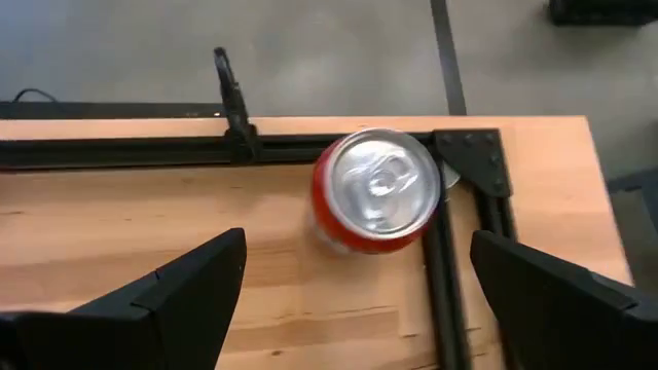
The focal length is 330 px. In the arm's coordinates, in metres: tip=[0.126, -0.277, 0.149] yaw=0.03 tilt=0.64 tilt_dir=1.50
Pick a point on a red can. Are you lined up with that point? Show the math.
Red can: pixel (377, 200)
Where the gripper would land if lowered vertically: (332, 265)
Gap right in the image ~ 0.025 m
Gap up in the image ~ 0.038 m
Image right, in the arm's axes = (cos(yaw), sin(yaw)) = (cos(0.03), sin(0.03)) = (1.000, 0.030)
Image up, in the arm's axes = (-sin(yaw), cos(yaw)) = (-0.030, 1.000)
Move = gap right * image right + gap up * image up = 0.025 * (1.000, 0.030) + 0.038 * (-0.030, 1.000) = (0.024, 0.039) m
Goal = tip + move = (0.126, -0.277) + (0.024, 0.039) = (0.150, -0.238) m
Distance to move = sqrt(0.024**2 + 0.039**2) = 0.046 m
Lined up (within 0.02 m)? 0.046 >= 0.02, so no
